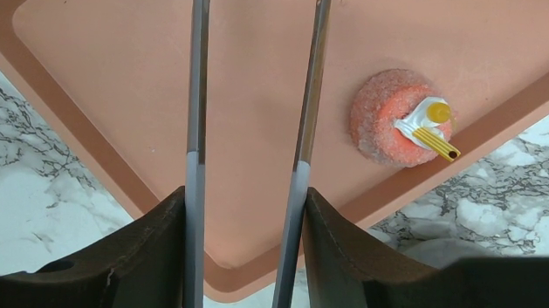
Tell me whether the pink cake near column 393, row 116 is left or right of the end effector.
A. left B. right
B. right
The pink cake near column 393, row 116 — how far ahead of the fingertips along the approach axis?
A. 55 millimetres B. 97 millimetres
A. 55 millimetres
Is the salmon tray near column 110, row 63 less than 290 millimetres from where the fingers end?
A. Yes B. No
A. Yes
